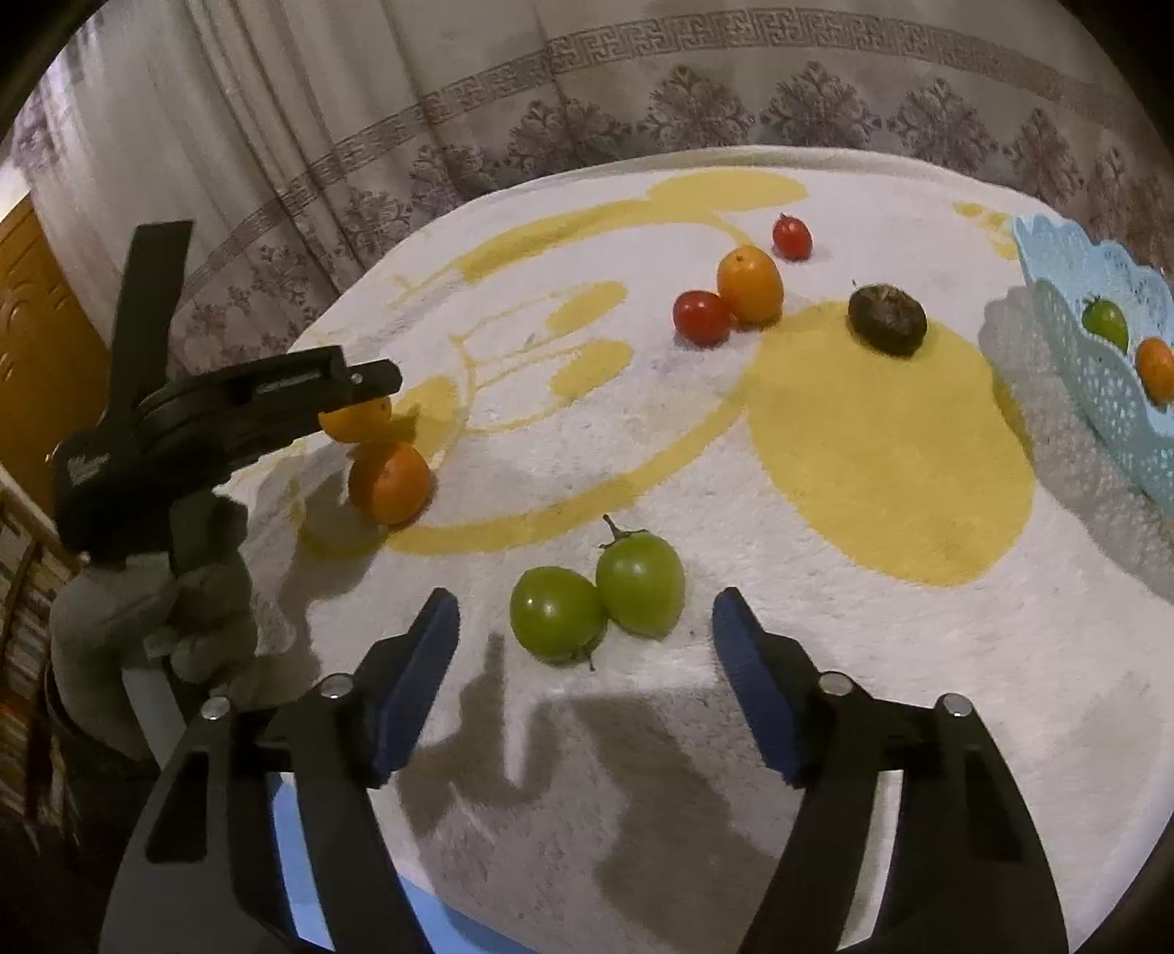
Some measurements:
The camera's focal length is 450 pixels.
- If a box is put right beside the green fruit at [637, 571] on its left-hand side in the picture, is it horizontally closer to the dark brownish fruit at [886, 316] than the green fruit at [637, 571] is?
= no
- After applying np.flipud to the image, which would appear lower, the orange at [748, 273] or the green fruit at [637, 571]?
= the orange
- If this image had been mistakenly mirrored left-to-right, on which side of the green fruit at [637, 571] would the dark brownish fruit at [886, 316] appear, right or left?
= left
